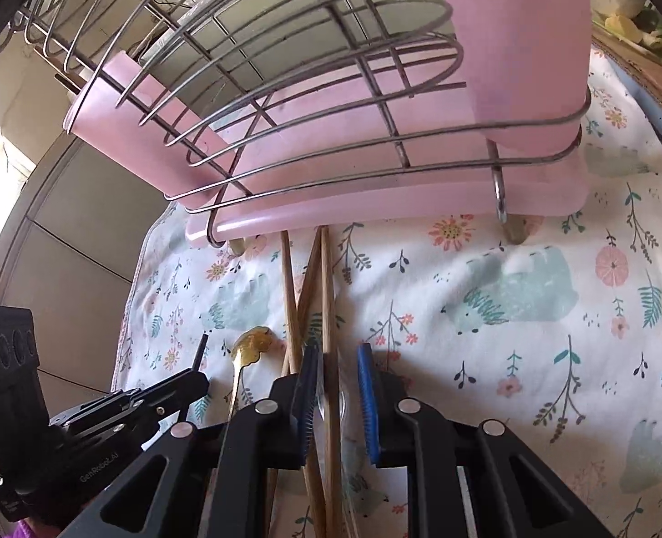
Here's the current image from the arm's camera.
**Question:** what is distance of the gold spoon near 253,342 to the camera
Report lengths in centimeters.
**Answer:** roughly 14.8 centimeters

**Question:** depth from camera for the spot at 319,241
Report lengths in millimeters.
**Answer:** roughly 165 millimeters

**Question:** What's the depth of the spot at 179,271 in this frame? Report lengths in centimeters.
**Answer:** roughly 23.7 centimeters

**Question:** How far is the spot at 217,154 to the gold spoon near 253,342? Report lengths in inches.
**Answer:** roughly 4.0 inches

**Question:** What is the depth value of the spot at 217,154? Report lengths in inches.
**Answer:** roughly 4.8 inches

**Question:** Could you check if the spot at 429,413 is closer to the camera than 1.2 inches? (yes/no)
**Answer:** no

